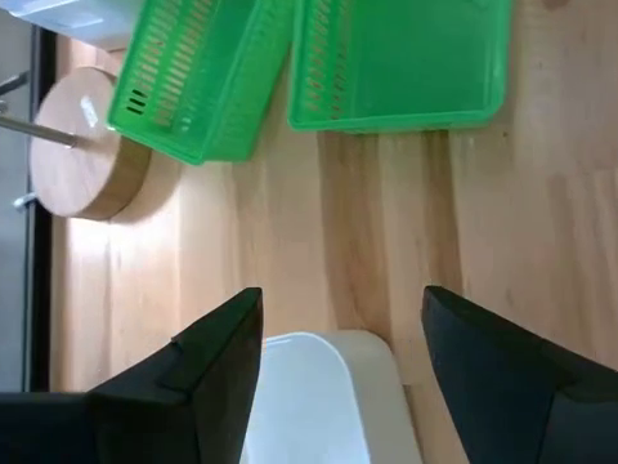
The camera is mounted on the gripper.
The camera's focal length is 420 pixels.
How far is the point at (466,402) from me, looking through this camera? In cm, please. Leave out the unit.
8.3
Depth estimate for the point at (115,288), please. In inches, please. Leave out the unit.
15.3
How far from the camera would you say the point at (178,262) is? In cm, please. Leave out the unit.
35.3
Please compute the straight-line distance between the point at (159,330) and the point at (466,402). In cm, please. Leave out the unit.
32.2
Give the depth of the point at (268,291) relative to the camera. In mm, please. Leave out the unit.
307
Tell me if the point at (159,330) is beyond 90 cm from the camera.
No.
